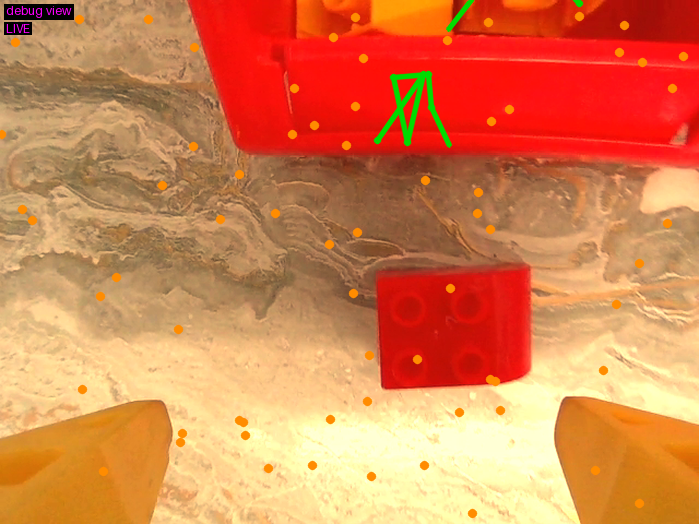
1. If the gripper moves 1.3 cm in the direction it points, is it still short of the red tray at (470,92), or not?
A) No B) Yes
B
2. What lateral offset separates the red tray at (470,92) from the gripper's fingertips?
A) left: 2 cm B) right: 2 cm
B
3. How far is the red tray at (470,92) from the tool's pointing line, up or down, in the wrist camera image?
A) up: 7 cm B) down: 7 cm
A
